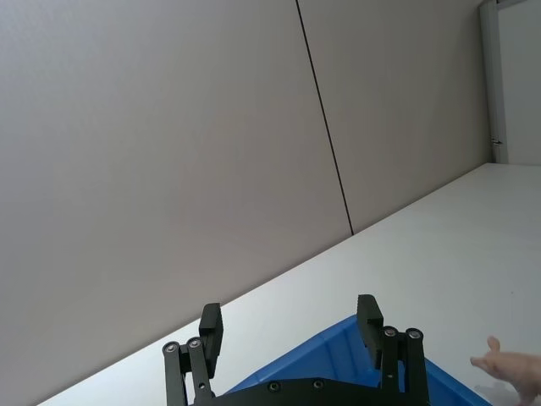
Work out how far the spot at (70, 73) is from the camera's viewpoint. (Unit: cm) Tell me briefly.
Looks like 42.0 centimeters.

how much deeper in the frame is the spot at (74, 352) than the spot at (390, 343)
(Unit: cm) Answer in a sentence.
I'd say 32.1 centimeters.

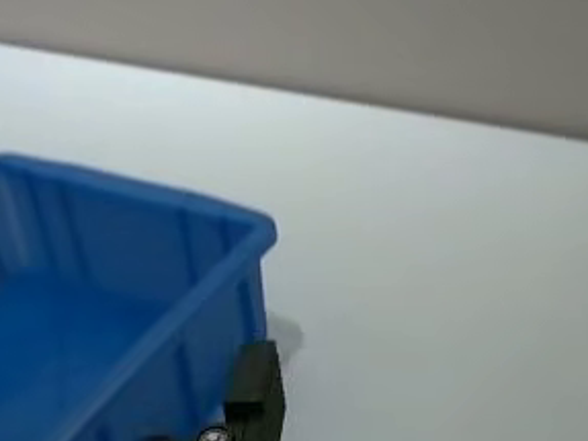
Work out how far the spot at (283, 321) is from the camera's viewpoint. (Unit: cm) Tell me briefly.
Looks like 43.8 centimeters.

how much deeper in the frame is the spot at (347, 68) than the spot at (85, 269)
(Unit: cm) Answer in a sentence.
I'd say 16.9 centimeters.

